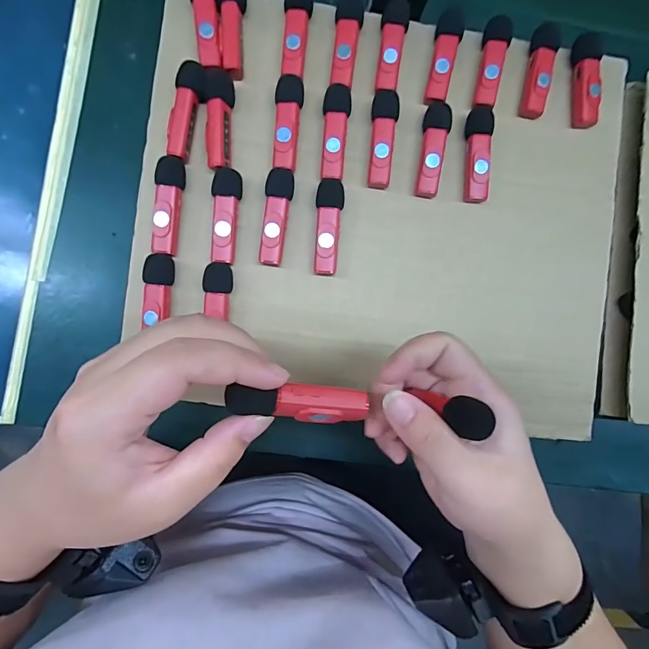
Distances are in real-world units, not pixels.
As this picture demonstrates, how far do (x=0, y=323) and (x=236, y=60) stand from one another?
10.50 inches

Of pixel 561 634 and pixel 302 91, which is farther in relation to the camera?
pixel 302 91

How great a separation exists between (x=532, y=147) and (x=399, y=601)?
1.107 feet

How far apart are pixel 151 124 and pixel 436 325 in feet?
0.81

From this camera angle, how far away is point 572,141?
0.30 m

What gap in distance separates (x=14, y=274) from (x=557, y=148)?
43.3 centimetres

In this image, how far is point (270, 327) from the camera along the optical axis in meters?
0.29

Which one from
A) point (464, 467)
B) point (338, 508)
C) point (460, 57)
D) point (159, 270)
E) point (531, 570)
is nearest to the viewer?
point (464, 467)

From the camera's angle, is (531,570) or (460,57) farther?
(460,57)

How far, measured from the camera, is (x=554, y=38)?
291 mm

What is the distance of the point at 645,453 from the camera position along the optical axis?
353mm

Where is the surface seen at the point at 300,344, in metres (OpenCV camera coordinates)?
(-0.017, 0.014, 0.287)

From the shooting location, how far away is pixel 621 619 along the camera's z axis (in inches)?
41.59

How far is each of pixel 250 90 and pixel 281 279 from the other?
0.455 feet

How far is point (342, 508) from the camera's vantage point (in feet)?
1.26

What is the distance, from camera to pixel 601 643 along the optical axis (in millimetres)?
250

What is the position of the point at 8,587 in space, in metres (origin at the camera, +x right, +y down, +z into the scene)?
(-0.157, 0.131, 0.199)

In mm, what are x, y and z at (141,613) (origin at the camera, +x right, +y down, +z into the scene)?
(-98, 155, 215)

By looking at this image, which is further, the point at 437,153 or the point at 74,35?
the point at 74,35

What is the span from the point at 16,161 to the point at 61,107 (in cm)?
5.5

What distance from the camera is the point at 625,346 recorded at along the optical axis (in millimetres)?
336

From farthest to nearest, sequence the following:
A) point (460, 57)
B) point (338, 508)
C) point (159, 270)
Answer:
point (338, 508) > point (460, 57) > point (159, 270)

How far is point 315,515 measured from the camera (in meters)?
0.36
